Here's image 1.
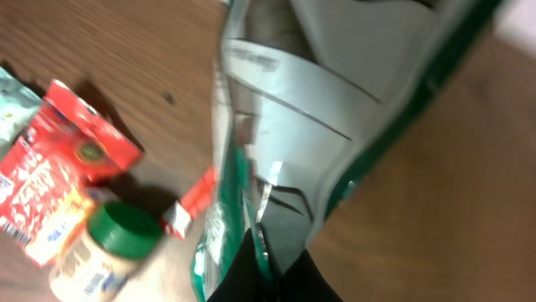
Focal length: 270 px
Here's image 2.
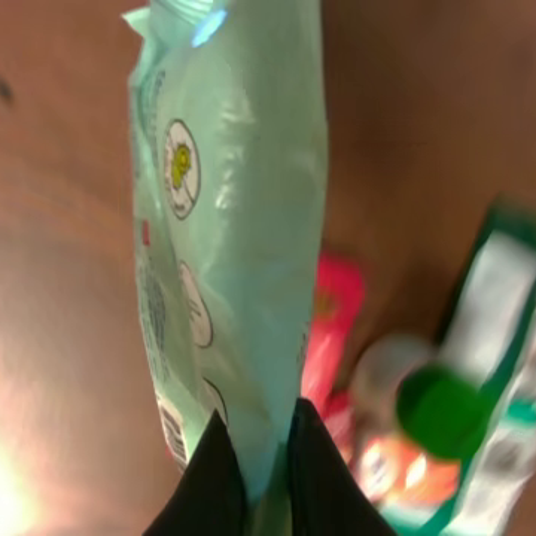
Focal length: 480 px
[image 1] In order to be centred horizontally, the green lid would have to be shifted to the right.
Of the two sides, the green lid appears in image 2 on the right.
